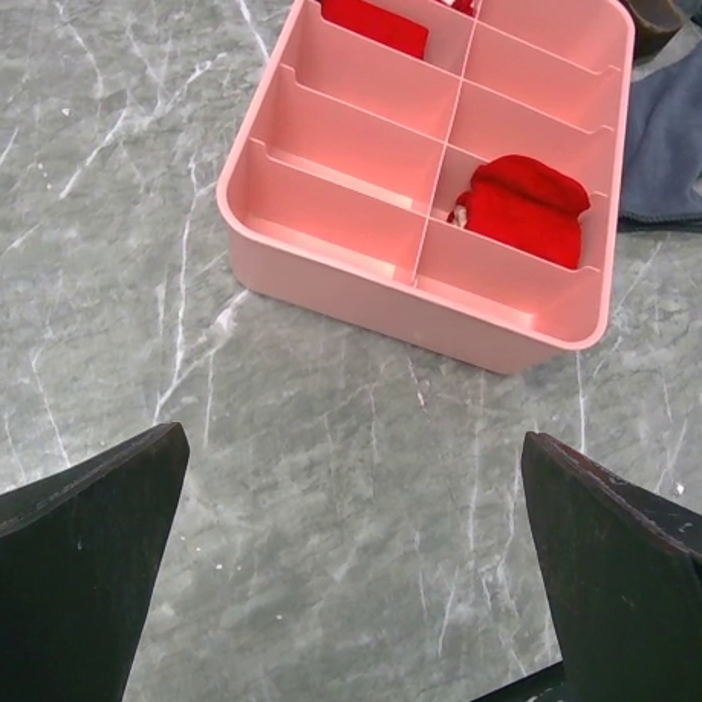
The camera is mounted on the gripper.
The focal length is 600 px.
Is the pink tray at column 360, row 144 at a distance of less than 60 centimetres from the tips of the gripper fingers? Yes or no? yes
